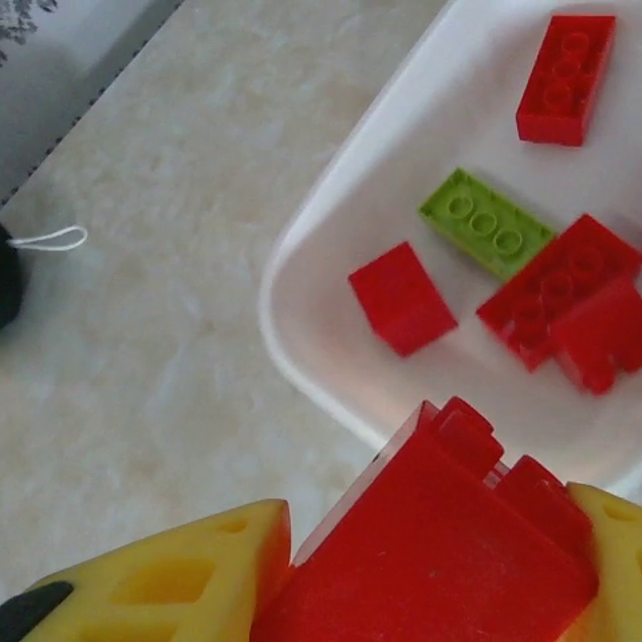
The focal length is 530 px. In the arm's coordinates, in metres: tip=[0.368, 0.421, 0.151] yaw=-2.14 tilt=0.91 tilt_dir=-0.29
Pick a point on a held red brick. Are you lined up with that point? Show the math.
Held red brick: at (440, 575)
Spot straight below the gripper: (403, 525)
Offset right in the picture: about 0.012 m
Offset up in the picture: about -0.008 m
Picture right, in the arm's axes = (cos(yaw), sin(yaw)) = (cos(-2.14), sin(-2.14)) = (-0.539, -0.842)
Picture up, in the arm's axes = (-sin(yaw), cos(yaw)) = (0.842, -0.539)
Move = offset right * picture right + offset up * picture up = 0.012 * (-0.539, -0.842) + (-0.008) * (0.842, -0.539) = (-0.013, -0.006) m
New position = tip + move = (0.368, 0.421) + (-0.013, -0.006) = (0.355, 0.415) m
Distance to move = sqrt((-0.013)^2 + (-0.006)^2) = 0.014 m
Lined up (within 0.02 m)? 0.014 < 0.02, so yes
